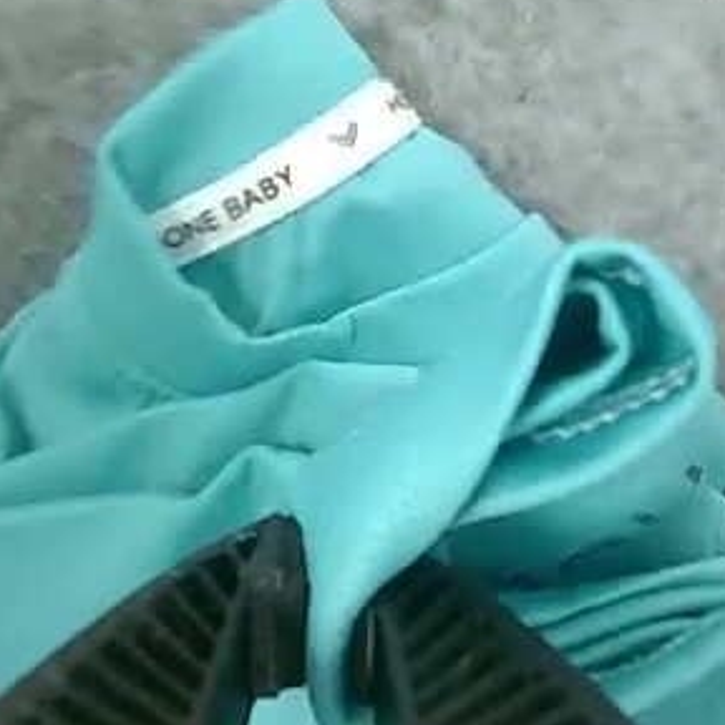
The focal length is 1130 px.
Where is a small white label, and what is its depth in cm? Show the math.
Pixel: (373, 119)
Endpoints: (167, 248), (407, 101)
Span in pixels = sqrt((407 - 167)**2 + (248 - 101)**2) = 281 px
Real span ~ 4.3 cm
Distance from the camera = focal length * real span / span in pixels = 1130 * 4.3 / 281 = 17.3 cm
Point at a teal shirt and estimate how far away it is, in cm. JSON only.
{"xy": [497, 416], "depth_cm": 12.3}
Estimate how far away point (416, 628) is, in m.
0.11
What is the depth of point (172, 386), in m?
0.16
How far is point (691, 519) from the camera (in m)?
0.15
